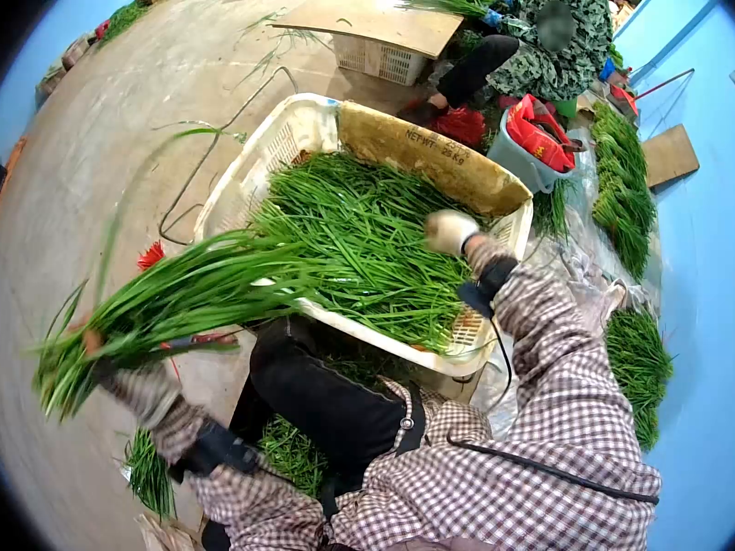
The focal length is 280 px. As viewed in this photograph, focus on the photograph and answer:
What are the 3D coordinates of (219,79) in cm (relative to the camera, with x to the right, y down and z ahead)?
(-80.8, -103.4, 107.0)

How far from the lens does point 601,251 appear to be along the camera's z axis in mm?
956

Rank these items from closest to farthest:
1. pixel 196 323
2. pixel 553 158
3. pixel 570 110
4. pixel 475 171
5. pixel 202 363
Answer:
pixel 196 323, pixel 202 363, pixel 475 171, pixel 553 158, pixel 570 110

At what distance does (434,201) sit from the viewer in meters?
0.75

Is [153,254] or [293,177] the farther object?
[293,177]

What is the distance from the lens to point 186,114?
3.347 feet

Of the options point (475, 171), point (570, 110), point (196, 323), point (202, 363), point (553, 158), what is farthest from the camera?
point (570, 110)

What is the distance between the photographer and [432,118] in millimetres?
990

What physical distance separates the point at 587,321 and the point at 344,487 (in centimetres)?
110.6

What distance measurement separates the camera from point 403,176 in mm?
741

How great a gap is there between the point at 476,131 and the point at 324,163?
64.2 cm

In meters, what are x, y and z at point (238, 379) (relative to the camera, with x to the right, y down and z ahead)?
(-0.280, 0.222, 0.532)

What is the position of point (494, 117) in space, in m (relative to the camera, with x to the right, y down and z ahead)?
(0.559, -0.718, 1.029)

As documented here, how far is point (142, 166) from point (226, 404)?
3.949 ft

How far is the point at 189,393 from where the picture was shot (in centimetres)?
52.0

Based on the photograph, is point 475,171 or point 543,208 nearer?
point 475,171

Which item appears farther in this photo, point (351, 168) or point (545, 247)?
point (545, 247)

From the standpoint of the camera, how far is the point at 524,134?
0.68 metres

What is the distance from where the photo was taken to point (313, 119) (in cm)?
70.9

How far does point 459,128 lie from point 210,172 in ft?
3.28

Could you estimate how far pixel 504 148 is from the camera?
773 mm

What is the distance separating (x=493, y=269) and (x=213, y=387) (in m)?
0.60

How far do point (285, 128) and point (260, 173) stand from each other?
0.14 meters
